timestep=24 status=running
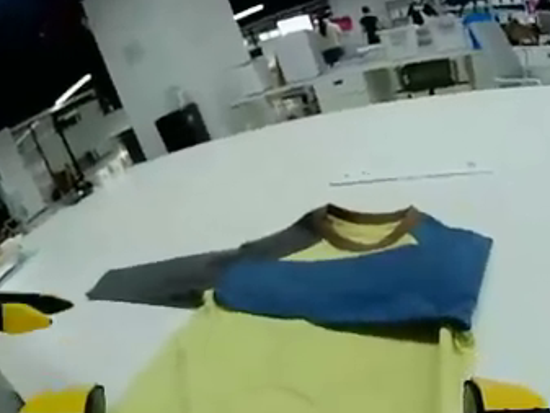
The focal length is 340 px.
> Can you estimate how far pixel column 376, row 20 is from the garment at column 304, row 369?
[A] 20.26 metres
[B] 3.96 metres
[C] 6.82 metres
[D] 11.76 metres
C
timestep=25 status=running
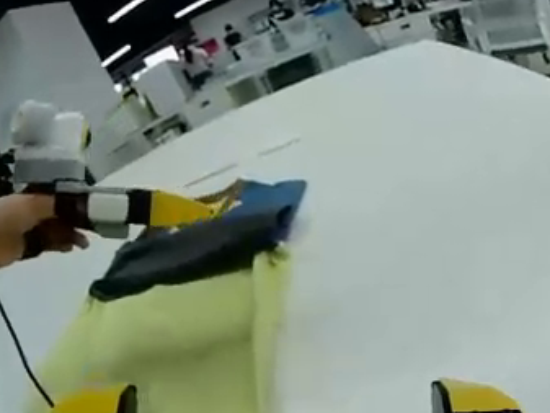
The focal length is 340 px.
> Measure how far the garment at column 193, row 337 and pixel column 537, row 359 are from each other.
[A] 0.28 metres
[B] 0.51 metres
A
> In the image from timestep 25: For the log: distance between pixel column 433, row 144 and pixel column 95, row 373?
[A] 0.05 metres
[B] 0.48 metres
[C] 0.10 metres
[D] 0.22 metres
B
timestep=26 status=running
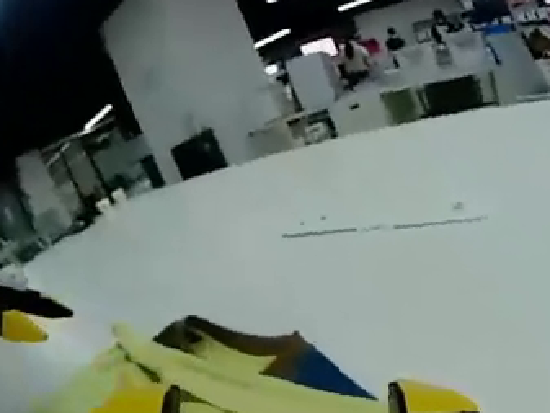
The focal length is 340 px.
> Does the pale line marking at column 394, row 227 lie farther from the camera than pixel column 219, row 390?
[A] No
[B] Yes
B
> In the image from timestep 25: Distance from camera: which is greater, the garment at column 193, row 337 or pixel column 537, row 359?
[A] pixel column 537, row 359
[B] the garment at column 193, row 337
B
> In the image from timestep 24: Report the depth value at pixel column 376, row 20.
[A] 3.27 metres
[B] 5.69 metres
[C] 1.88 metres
B
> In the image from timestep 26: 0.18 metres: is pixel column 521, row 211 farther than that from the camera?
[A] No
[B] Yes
B
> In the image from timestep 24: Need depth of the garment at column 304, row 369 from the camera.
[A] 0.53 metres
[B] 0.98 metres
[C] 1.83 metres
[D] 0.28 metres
D
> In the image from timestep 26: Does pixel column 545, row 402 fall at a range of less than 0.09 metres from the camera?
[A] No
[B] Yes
A
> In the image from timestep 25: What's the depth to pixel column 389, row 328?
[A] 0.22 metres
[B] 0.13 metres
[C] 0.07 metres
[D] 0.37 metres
A
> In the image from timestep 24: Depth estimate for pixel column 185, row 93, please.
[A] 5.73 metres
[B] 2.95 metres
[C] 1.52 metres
B
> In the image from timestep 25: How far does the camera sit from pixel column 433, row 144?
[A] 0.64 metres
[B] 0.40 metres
B
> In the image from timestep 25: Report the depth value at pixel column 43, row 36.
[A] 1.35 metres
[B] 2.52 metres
B
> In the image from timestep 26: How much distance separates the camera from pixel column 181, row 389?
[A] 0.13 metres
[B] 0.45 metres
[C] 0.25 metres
C
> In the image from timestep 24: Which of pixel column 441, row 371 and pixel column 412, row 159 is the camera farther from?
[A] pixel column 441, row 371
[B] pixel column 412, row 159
B
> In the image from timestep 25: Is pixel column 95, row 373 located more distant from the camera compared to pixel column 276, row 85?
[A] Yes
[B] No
B
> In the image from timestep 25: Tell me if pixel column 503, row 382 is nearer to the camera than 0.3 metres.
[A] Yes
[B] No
A
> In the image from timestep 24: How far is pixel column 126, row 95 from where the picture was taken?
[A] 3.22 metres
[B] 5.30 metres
A
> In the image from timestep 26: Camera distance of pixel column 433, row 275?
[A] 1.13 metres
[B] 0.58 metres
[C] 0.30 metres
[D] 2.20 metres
C
